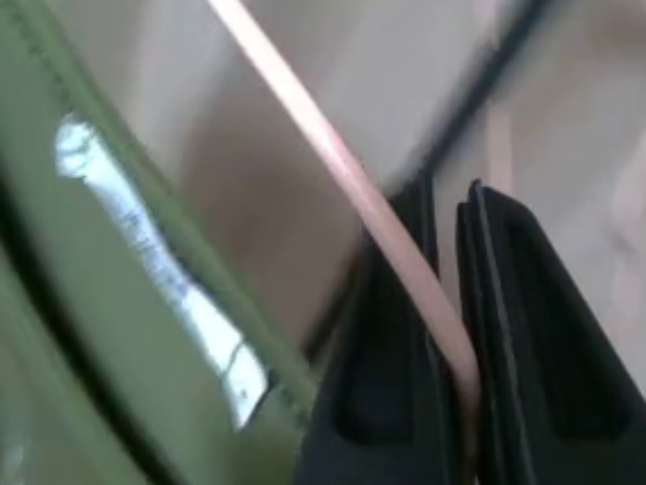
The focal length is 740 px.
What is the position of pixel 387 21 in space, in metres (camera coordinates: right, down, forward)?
(0.059, -0.196, 0.652)

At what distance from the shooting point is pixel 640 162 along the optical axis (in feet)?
2.406

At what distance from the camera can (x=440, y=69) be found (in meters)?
0.671

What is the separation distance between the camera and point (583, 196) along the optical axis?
0.770 metres

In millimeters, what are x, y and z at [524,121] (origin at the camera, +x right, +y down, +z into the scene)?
(204, -121, 728)

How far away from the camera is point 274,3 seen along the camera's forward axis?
67.0 cm

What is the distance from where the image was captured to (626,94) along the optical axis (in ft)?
2.230

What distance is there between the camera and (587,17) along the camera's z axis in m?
0.630

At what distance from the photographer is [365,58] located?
2.258 ft

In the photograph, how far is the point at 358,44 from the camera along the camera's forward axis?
0.680 meters

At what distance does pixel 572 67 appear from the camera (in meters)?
0.672
